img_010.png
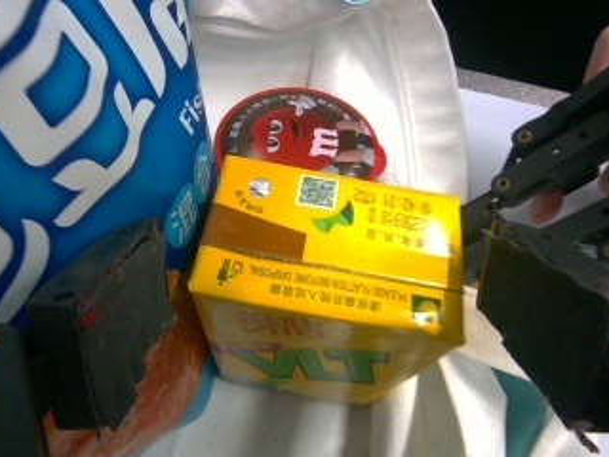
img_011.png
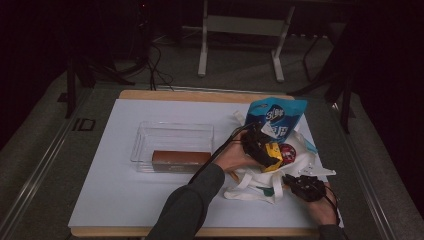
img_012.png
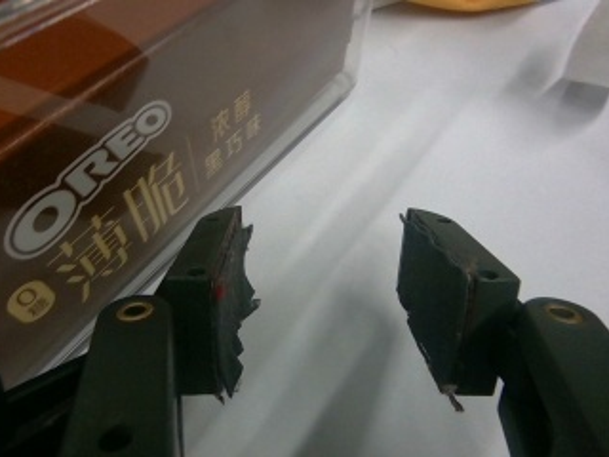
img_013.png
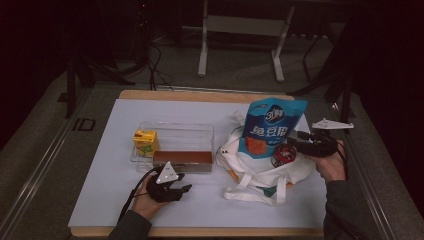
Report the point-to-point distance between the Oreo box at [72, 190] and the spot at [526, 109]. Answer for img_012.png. 0.167 metres.
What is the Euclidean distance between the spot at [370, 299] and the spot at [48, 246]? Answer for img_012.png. 0.082 metres.
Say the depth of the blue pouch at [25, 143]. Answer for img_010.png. 0.058 metres.
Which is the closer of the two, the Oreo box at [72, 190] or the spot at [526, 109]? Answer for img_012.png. The Oreo box at [72, 190].
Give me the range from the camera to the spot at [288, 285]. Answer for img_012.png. 0.120 metres.
